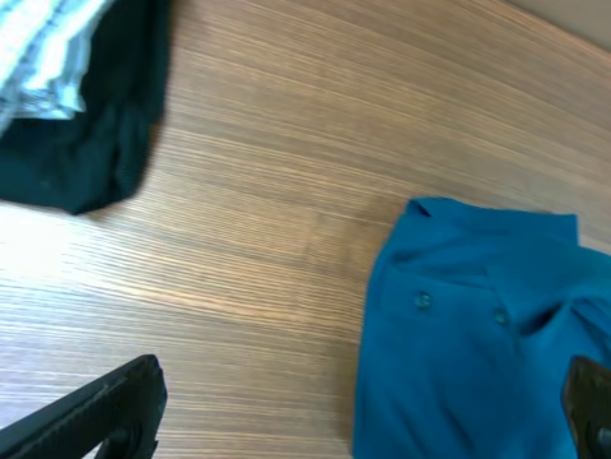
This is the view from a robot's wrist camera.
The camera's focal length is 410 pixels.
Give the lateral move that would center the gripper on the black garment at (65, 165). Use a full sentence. To be in line with the black garment at (65, 165), the fingertips should slide 20.0 centimetres to the left.
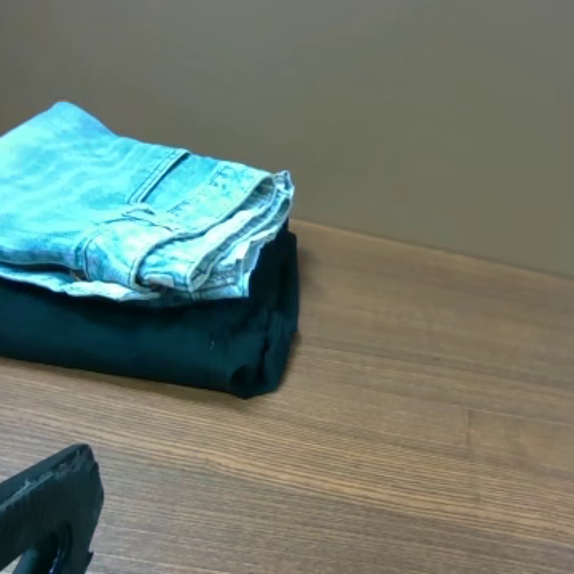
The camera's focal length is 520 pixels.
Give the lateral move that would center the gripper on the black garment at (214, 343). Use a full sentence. To be in line with the black garment at (214, 343), the fingertips should slide 9.2 centimetres to the left.
